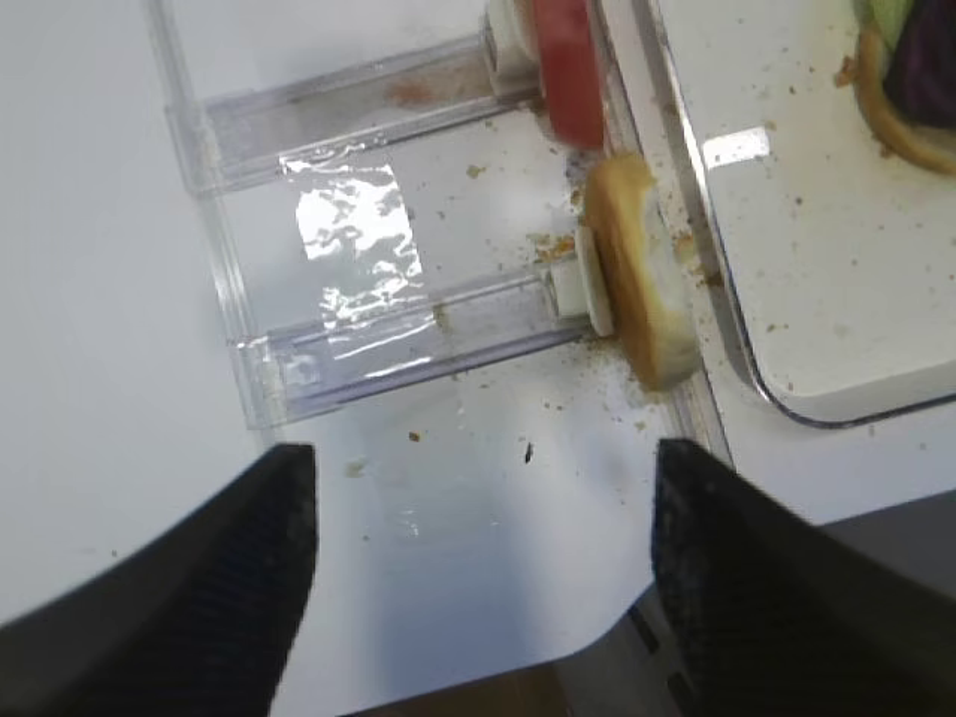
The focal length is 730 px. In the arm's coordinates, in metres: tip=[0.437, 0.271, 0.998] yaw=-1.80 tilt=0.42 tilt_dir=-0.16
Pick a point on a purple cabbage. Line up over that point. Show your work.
Purple cabbage: pixel (920, 81)
Going straight down, the gripper lands at: (492, 412)
Error right in the image ≈ 0.155 m
Error up in the image ≈ 0.121 m
Image right, in the arm's axes = (cos(yaw), sin(yaw)) = (cos(-1.80), sin(-1.80)) = (-0.227, -0.974)
Image up, in the arm's axes = (-sin(yaw), cos(yaw)) = (0.974, -0.227)
Move = error right * image right + error up * image up = 0.155 * (-0.227, -0.974) + 0.121 * (0.974, -0.227) = (0.083, -0.178) m
Goal = tip + move = (0.437, 0.271) + (0.083, -0.178) = (0.520, 0.093) m
Distance to move = sqrt(0.083^2 + (-0.178)^2) = 0.196 m
Lined up before moving (within 0.02 m)? 0.196 >= 0.02, so no
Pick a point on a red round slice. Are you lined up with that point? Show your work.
Red round slice: pixel (565, 48)
Going straight down, the gripper lands at: (492, 412)
Error right in the image ≈ 0.027 m
Error up in the image ≈ 0.127 m
Image right, in the arm's axes = (cos(yaw), sin(yaw)) = (cos(-1.80), sin(-1.80)) = (-0.227, -0.974)
Image up, in the arm's axes = (-sin(yaw), cos(yaw)) = (0.974, -0.227)
Move = error right * image right + error up * image up = 0.027 * (-0.227, -0.974) + 0.127 * (0.974, -0.227) = (0.118, -0.055) m
Goal = tip + move = (0.437, 0.271) + (0.118, -0.055) = (0.555, 0.216) m
Distance to move = sqrt(0.118^2 + (-0.055)^2) = 0.130 m
Lined up (within 0.02 m)? 0.130 >= 0.02, so no
